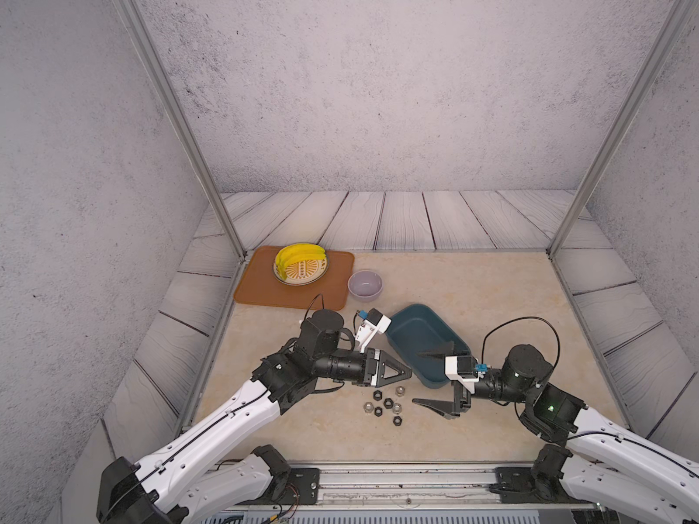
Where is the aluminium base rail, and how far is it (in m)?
(463, 483), 0.761 m
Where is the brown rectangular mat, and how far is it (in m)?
(258, 281), 1.138 m
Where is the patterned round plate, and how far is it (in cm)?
(305, 273), 115.9 cm
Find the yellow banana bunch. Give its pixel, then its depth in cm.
(289, 253), 115.1 cm
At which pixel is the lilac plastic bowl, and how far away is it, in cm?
(365, 285), 109.3 cm
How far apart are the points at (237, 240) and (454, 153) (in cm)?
81.4
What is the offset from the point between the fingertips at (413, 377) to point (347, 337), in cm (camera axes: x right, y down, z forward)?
-11.9, -9.1, -7.8
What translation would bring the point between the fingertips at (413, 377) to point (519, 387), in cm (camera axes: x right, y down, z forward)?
16.8, -0.7, -7.8
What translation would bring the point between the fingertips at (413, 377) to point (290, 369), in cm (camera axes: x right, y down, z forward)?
-21.1, -4.0, -8.7
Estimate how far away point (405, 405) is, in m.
0.870
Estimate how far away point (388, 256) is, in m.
1.231
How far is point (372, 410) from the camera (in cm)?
85.4
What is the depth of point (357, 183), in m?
1.054
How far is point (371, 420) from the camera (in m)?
0.847
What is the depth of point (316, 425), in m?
0.840
